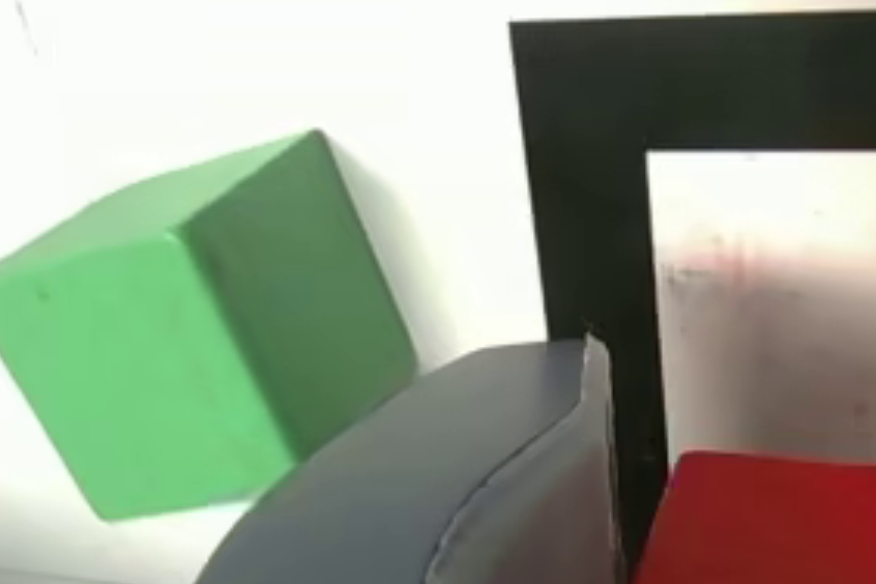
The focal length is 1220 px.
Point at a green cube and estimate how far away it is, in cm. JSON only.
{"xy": [194, 330], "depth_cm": 15.9}
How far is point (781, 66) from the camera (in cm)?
16.0
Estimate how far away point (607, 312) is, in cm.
18.7
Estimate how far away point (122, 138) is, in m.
0.193
